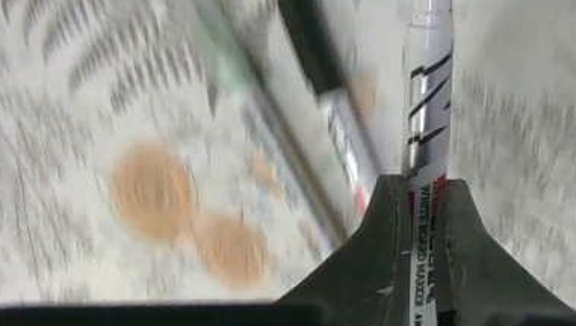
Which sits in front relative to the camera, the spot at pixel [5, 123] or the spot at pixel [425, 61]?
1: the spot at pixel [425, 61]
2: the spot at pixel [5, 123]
1: the spot at pixel [425, 61]
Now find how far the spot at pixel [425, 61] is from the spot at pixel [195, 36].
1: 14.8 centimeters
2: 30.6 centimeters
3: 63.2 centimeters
1: 14.8 centimeters
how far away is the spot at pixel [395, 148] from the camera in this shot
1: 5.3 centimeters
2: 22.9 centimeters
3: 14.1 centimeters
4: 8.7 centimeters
2: 22.9 centimeters
